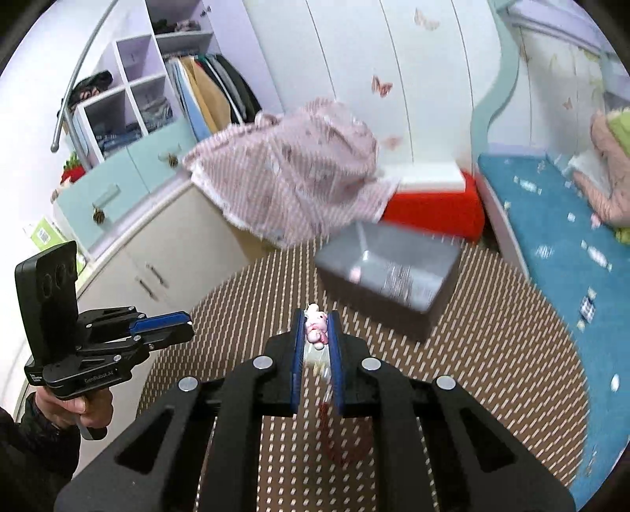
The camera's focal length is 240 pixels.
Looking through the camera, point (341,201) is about 1.172 m away.
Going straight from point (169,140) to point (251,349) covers 1.062 m.
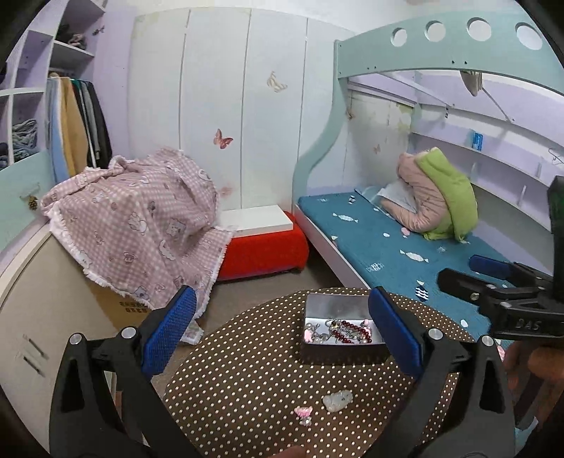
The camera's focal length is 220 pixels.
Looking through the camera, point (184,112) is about 1.095 m away.
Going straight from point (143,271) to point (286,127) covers 1.195 m.
